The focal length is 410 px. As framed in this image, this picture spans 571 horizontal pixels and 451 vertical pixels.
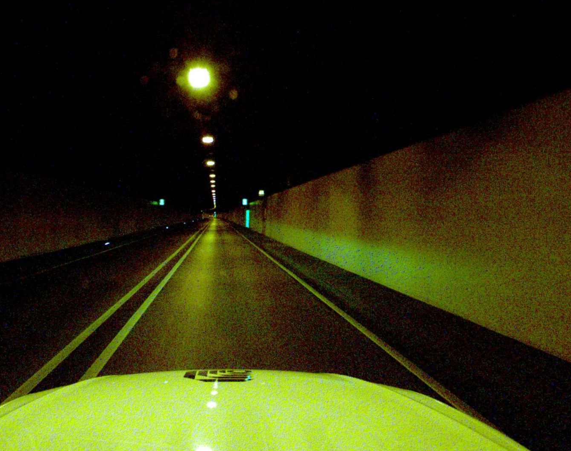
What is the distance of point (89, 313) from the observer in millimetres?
6067

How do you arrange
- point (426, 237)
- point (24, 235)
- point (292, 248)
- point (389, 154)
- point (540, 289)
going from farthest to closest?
point (292, 248) > point (24, 235) > point (389, 154) > point (426, 237) > point (540, 289)

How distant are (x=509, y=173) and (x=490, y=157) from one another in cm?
42

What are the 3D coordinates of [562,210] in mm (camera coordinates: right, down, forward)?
(2634, -148, 4596)

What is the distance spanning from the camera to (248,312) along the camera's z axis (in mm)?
6456

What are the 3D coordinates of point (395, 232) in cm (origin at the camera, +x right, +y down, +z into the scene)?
(198, 12, 830)

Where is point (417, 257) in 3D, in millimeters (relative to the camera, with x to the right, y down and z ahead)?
(2108, 512, 7381)

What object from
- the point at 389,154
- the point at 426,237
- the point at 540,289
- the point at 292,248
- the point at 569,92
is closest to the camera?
the point at 569,92

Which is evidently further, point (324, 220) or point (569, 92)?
point (324, 220)

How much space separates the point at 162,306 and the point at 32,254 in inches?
341

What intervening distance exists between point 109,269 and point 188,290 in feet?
13.6

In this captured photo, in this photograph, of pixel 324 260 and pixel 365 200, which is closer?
pixel 365 200

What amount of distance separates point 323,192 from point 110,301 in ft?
26.0

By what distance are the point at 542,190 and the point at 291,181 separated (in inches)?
568

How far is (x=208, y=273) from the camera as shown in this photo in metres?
10.6

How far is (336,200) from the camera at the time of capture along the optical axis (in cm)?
1201

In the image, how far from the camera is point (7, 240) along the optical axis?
36.2 ft

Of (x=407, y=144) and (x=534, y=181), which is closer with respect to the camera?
(x=534, y=181)

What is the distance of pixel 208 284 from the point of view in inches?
350

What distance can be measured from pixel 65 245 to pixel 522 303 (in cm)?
1567

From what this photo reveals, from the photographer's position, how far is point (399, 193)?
810 centimetres

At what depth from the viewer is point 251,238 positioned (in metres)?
26.2

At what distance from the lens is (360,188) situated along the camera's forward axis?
400 inches
